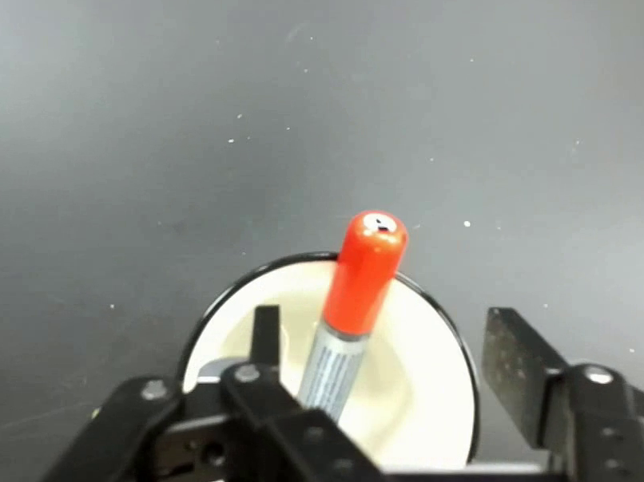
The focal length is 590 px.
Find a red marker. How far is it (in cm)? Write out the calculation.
Position in the image: (355, 313)
Endpoints: (323, 304), (375, 322)
Apparent size = sqrt((375 - 323)^2 + (322 - 304)^2) = 55 px
Physical size: about 1.7 cm
Distance from the camera = focal length * physical size / apparent size = 590 * 1.7 / 55 = 18.2 cm
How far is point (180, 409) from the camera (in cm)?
11.5
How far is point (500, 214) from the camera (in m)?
0.288
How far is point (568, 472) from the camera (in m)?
0.093
